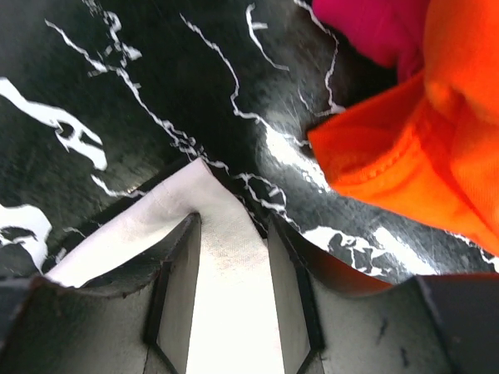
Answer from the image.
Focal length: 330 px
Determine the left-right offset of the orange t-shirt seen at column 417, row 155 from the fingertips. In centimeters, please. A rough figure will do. Best guess: 6 centimeters right.
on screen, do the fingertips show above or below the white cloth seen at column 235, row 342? In the photo, the fingertips are above the white cloth seen at column 235, row 342.
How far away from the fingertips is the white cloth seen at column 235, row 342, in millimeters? Distance is 80 millimeters.
